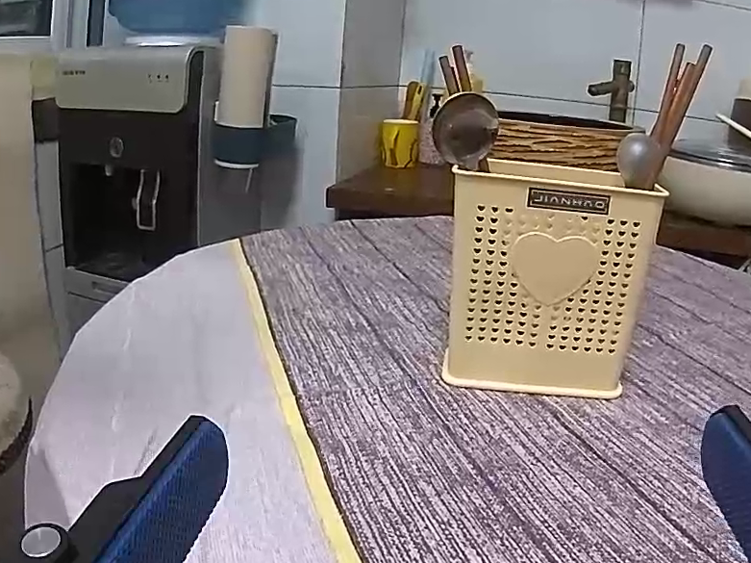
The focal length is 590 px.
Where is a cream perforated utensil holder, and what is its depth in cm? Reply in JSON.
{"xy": [554, 245], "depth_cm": 37.9}
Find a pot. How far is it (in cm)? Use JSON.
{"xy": [719, 185], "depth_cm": 94.8}
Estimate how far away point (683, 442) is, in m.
0.36
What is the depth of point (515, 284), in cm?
39.0
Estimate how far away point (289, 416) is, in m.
0.35
